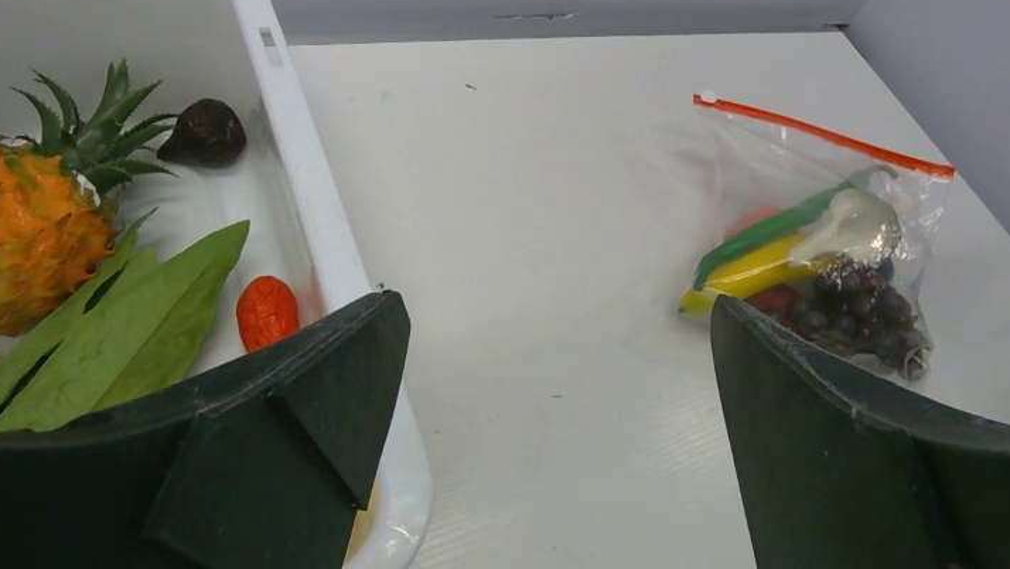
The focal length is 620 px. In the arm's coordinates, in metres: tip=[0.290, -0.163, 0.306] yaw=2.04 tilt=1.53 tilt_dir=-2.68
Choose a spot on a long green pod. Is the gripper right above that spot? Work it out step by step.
Long green pod: pixel (802, 214)
Where the gripper would land: (446, 538)
Error right in the image: about 0.252 m
Error up in the image: about 0.245 m
Image right, in the arm's axes = (cos(yaw), sin(yaw)) = (cos(2.04), sin(2.04)) = (-0.452, 0.892)
Image up, in the arm's axes = (-sin(yaw), cos(yaw)) = (-0.892, -0.452)
Move = error right * image right + error up * image up = 0.252 * (-0.452, 0.892) + 0.245 * (-0.892, -0.452) = (-0.332, 0.114) m
Goal = tip + move = (0.290, -0.163) + (-0.332, 0.114) = (-0.042, -0.049) m
Length of the move = sqrt((-0.332)^2 + 0.114^2) = 0.351 m
Lined up (within 0.02 m)? 0.351 >= 0.02, so no
